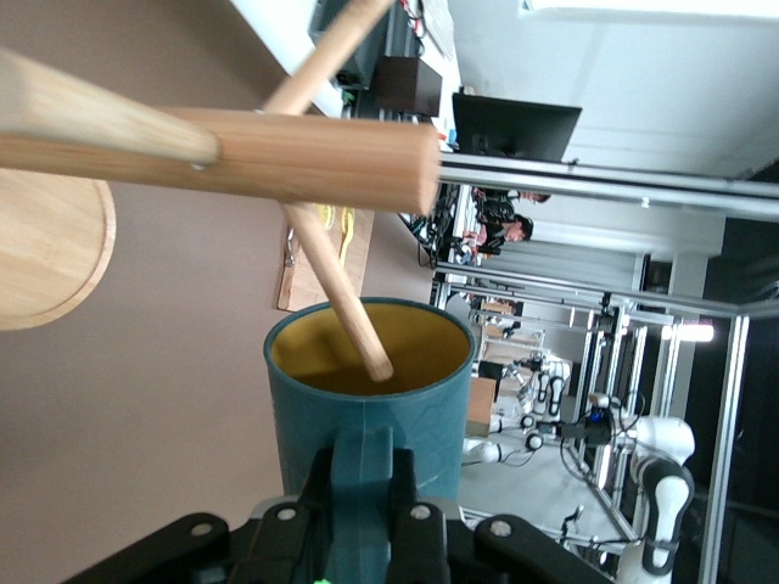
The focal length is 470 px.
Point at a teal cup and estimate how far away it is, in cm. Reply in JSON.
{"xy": [329, 404], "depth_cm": 14.1}
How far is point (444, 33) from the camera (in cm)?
143.0
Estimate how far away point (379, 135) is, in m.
0.12
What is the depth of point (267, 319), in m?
0.65
